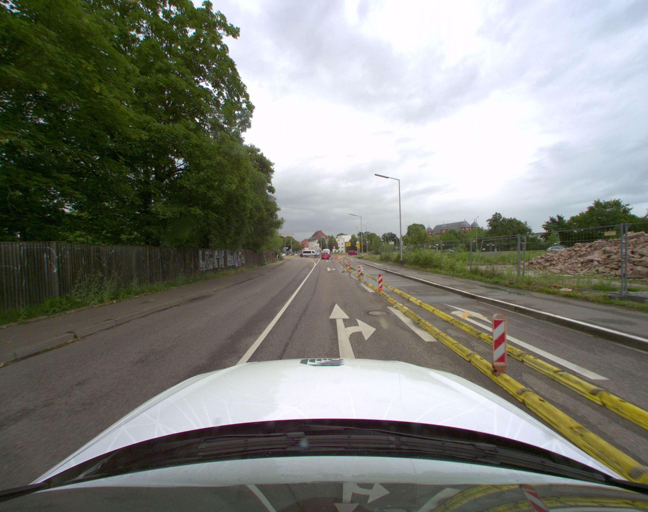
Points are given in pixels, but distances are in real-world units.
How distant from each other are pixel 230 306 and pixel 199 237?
13.4m

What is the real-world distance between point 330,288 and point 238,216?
26.0ft

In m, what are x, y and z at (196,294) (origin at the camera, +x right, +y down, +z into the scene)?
(-4.96, 1.47, 10.18)

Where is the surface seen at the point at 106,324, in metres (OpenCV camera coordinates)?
(-4.99, 1.56, 5.94)

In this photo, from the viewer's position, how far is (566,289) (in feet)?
26.9

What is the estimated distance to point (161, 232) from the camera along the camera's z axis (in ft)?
34.9

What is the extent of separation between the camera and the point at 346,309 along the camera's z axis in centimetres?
667

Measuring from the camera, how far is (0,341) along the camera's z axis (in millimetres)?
4498

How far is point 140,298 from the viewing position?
345 inches

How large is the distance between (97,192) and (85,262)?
92.9 inches

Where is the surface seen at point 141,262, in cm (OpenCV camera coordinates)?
(-786, 27, 1122)

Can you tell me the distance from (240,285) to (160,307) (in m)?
5.22

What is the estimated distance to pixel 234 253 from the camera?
22.7 metres

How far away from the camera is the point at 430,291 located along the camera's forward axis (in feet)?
32.0

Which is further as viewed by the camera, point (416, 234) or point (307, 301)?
point (416, 234)

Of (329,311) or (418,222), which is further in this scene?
(418,222)

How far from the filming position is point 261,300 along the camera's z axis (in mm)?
8493

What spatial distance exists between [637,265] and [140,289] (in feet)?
66.6

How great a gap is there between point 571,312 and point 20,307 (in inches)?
493

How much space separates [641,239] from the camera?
1353 cm

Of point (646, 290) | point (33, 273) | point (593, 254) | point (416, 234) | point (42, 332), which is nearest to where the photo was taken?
point (42, 332)

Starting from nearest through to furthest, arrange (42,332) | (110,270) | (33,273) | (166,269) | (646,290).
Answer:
(42,332) < (33,273) < (646,290) < (110,270) < (166,269)
